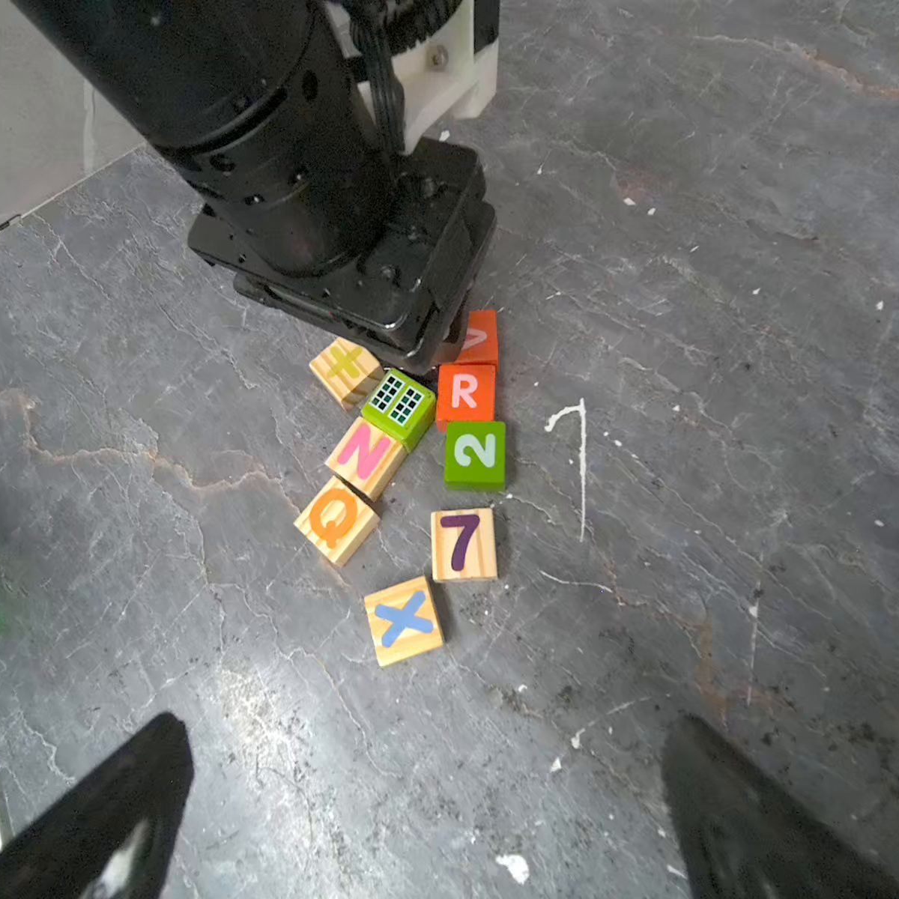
the orange block seen at (468, 382) relative offset (hand frame) = Right 0.015 m, then up 0.001 m, then forward 0.182 m
L/R of the green cube seen at (473, 438) w.r.t. gripper = Right
gripper advance to level with the green cube seen at (473, 438) = 0.161 m
